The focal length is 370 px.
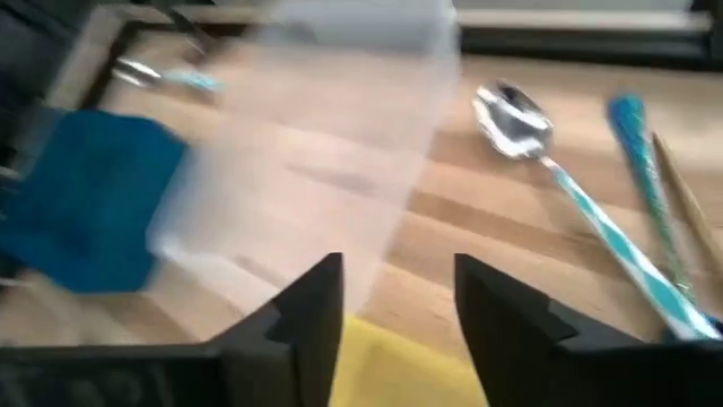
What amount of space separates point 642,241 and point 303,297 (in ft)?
0.74

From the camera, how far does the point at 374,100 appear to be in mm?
336

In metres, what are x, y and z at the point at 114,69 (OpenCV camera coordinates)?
(-0.401, -0.212, 0.573)

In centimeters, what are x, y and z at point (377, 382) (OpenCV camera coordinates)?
(0.7, 12.7, 25.9)

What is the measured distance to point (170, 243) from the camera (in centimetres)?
31.5

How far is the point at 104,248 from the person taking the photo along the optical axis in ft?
1.13

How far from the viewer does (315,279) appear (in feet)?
0.28

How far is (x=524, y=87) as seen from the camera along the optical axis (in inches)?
10.89

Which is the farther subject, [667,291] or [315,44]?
[315,44]

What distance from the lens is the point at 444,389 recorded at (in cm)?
23.9

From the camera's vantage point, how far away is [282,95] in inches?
15.10

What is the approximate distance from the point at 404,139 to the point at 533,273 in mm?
144

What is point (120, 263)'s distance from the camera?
362 mm

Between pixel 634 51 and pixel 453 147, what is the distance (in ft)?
0.43

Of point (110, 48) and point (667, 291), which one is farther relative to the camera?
point (110, 48)

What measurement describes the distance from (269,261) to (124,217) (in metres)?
0.15

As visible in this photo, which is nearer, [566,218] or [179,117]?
[566,218]

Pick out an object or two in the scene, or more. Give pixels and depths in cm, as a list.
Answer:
- teal-handled silver spoon (565, 181): 23.5 cm
